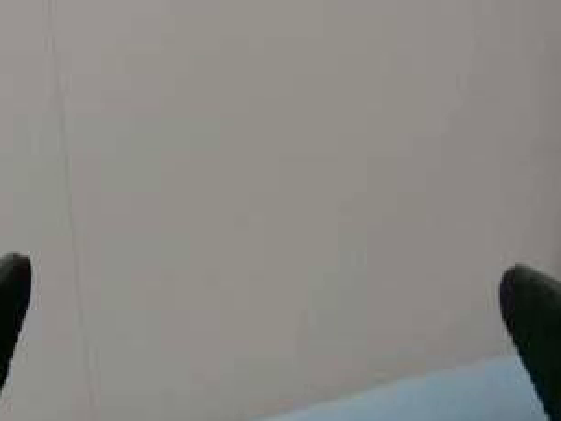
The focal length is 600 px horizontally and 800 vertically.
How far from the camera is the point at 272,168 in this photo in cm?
69.6

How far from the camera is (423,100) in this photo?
762 millimetres

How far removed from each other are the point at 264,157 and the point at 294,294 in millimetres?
123

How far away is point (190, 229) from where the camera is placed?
2.177 ft

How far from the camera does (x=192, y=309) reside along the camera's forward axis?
661 mm

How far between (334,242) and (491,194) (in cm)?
22.1

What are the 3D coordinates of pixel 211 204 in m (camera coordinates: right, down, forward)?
(-0.079, -0.004, 0.673)

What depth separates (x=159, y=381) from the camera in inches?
25.39

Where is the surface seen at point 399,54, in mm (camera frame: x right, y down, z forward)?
(139, -137, 753)

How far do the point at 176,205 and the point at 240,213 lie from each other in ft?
0.244

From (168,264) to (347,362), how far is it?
23.4 centimetres

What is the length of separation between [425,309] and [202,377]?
11.29 inches

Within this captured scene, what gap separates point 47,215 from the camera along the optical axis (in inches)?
24.02

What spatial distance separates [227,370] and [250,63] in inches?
10.31

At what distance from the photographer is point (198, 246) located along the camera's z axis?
66.6 centimetres

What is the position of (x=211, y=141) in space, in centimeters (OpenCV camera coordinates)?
(-7.9, -5.6, 67.5)

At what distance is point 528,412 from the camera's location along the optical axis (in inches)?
24.84

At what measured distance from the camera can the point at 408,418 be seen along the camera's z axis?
604 millimetres
